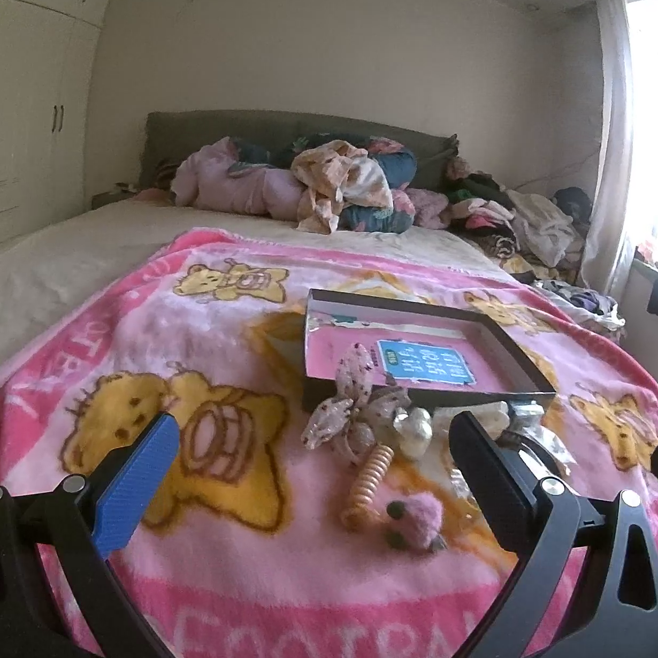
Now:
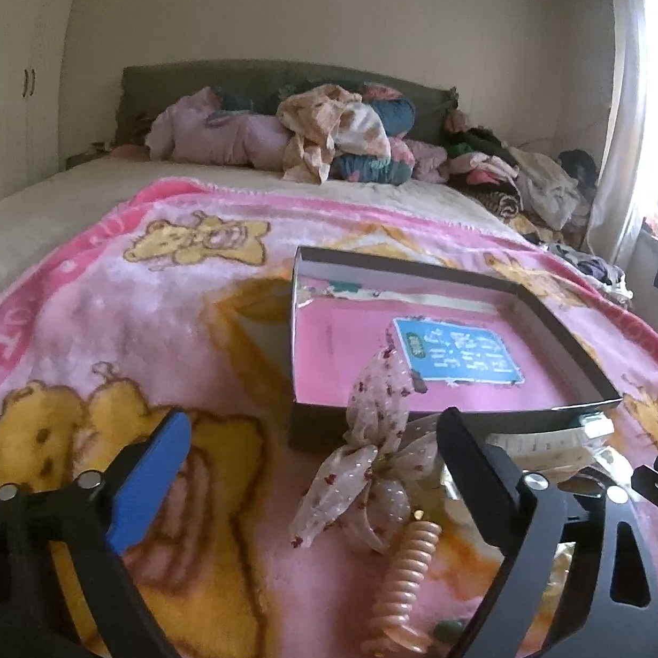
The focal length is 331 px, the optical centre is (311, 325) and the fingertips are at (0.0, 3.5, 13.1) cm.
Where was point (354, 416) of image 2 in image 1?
[338, 380]
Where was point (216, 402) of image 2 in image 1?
[256, 385]
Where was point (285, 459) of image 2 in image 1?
[299, 416]
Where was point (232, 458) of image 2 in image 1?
[266, 414]
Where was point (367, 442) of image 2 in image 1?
[346, 396]
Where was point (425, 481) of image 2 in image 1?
[384, 426]
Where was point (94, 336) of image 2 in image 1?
[163, 344]
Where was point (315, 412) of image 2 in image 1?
[317, 383]
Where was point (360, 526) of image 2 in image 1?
[344, 447]
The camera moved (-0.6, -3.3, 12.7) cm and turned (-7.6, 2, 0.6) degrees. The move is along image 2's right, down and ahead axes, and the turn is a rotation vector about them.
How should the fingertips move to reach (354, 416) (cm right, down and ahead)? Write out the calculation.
Match in image 1: (338, 380)
Lens distortion: small
With the camera's turn undone = (338, 380) rotated by (7.6, -2, -0.6) degrees = (326, 335)
Parallax in y = 335 − 416 = -81 px
Pixels from centre = 335 − 325 = 10 px
Depth = (focal length × move down − pixels from centre × move ahead) ÷ parallax = (331 × (-3.3) − 10 × 12.7) ÷ (-81) = (-1092.3 − 127) ÷ (-81) = -1219.3 ÷ (-81) = 15.1 cm
Right of the camera ≈ 2.0 cm
Down from the camera ≈ 4.3 cm
From the fingertips = (right, down, depth) − fingertips = (2.0, 4.3, 15.1) − (0.0, 3.5, 13.1) = (2.0, 0.8, 2.0) cm
Is that point where the fingertips would close? no
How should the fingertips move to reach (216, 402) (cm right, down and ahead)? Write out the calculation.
Match in image 1: (256, 385)
Lens distortion: small
With the camera's turn undone = (256, 385) rotated by (7.6, -2, -0.6) degrees = (245, 341)
Parallax in y = 341 − 402 = -61 px
Pixels from centre = 341 − 325 = 16 px
Depth = (focal length × move down − pixels from centre × move ahead) ÷ parallax = (331 × (-3.3) − 16 × 12.7) ÷ (-61) = (-1092.3 − 203.2) ÷ (-61) = -1295.5 ÷ (-61) = 21.2 cm
Right of the camera ≈ -6.3 cm
Down from the camera ≈ 5.1 cm
From the fingertips = (right, down, depth) − fingertips = (-6.3, 5.1, 21.2) − (0.0, 3.5, 13.1) = (-6.3, 1.6, 8.1) cm
Is that point where the fingertips would close? no
